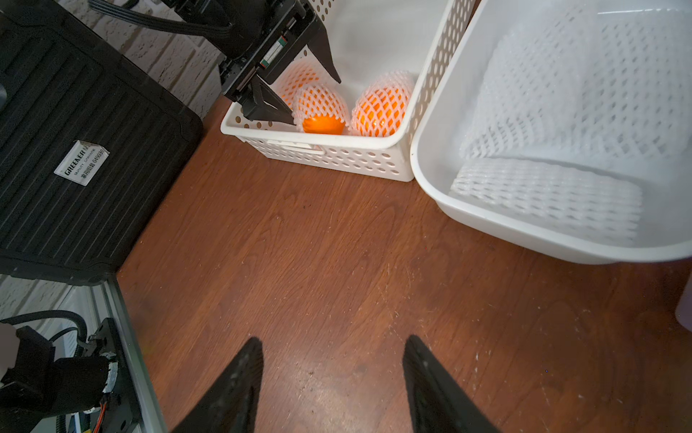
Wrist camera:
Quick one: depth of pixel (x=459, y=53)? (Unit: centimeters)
20.8
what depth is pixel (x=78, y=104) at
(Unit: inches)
14.4
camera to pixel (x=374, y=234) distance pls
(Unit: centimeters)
25.2
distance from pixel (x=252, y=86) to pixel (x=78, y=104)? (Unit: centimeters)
33.8
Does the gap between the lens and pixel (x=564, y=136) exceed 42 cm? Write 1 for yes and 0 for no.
0
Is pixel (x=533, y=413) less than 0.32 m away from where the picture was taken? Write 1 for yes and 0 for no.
1
